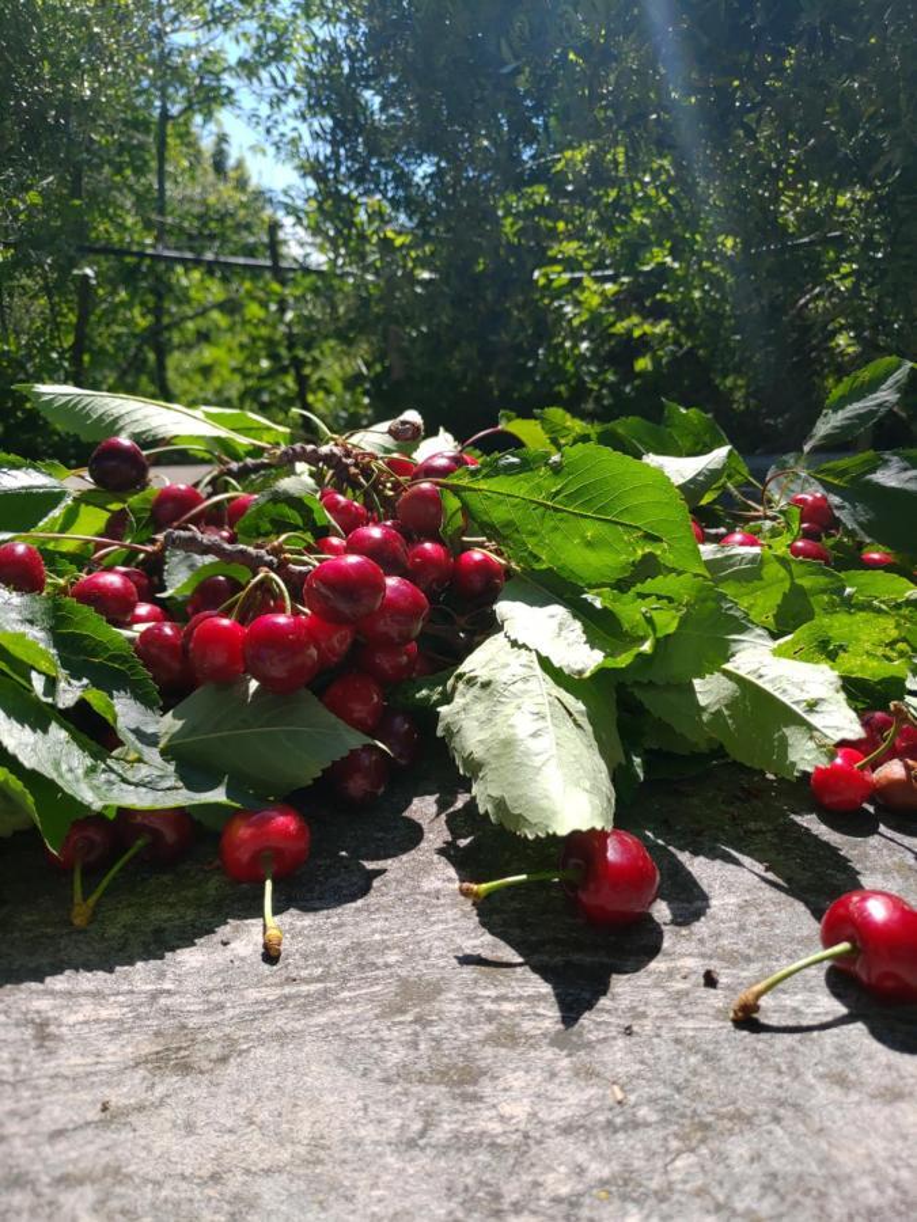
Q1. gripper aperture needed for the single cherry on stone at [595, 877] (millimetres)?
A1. 21 mm

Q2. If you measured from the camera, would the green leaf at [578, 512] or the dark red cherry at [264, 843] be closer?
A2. the dark red cherry

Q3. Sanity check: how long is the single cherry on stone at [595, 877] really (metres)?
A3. 0.045 m

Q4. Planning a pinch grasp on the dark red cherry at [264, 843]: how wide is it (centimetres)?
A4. 2.2 cm

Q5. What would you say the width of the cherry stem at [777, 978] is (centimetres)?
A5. 0.2 cm

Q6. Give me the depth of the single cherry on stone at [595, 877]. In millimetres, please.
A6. 332 mm

